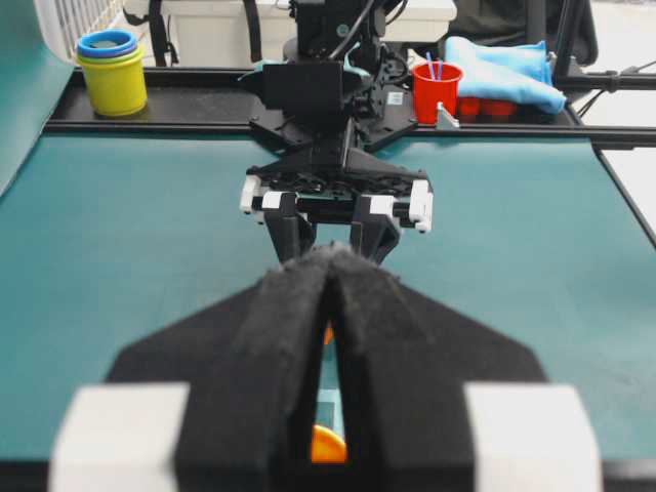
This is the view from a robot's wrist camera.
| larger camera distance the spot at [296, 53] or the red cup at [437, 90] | The red cup at [437, 90] |
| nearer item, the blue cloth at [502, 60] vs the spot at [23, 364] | The spot at [23, 364] |
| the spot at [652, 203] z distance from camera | 700 mm |
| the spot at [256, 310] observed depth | 78 mm |
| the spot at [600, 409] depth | 457 mm |
